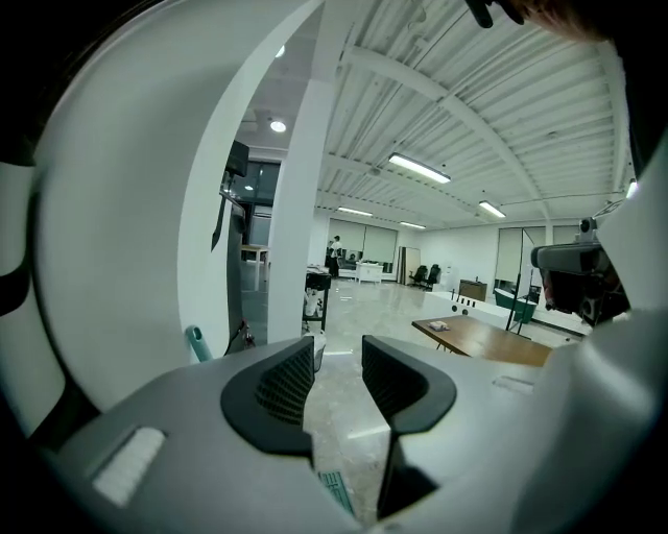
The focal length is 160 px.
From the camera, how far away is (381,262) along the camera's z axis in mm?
5940

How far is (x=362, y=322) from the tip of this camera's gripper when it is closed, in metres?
2.67

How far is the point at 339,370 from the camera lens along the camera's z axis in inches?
53.32

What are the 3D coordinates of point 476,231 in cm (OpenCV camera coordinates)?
(454.6, -97.7, 405.3)

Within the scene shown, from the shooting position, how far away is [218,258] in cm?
62.9

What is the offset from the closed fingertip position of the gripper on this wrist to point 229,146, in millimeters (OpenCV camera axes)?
(-214, -273, 115)

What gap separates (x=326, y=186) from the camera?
4132mm

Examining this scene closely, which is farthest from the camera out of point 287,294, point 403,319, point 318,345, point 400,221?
point 400,221

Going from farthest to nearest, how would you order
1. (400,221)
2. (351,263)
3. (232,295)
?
(351,263) > (400,221) > (232,295)

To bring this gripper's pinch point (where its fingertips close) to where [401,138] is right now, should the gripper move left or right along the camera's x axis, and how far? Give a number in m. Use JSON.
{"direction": "right", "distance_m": 0.910}

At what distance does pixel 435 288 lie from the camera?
525.8 cm

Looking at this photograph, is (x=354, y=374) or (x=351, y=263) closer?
(x=354, y=374)

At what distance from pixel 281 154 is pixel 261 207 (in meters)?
2.40

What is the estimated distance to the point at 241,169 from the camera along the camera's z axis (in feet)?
3.88

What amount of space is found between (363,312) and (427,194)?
9.772 ft

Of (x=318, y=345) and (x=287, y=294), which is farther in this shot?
(x=318, y=345)

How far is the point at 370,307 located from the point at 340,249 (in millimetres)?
2973

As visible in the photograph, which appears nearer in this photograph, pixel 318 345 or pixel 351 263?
pixel 318 345

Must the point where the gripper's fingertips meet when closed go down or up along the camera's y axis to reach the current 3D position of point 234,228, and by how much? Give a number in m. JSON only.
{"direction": "up", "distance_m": 0.234}

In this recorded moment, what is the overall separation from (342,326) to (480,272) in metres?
4.84

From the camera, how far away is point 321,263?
605.0 cm

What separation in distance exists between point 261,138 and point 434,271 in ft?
28.39

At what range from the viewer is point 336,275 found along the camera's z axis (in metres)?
6.08

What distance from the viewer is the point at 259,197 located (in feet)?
20.11

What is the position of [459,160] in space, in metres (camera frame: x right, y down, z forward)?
(2.059, -1.694, 1.943)

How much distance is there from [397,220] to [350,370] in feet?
16.44

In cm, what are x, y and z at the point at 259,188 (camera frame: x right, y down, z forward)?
(-337.3, -318.7, 608.2)
